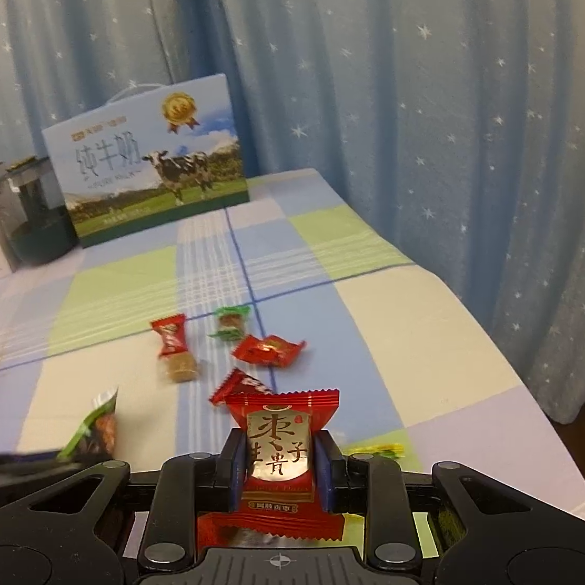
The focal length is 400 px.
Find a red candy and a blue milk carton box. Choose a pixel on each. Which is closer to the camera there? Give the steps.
Red candy: at (273, 350), depth ~ 28.5 cm
Blue milk carton box: at (153, 158), depth ~ 49.6 cm
Compare the depths: 28.5 < 49.6
Closer to the camera: red candy
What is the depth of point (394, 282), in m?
0.35
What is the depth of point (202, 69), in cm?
60.3
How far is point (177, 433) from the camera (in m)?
0.26
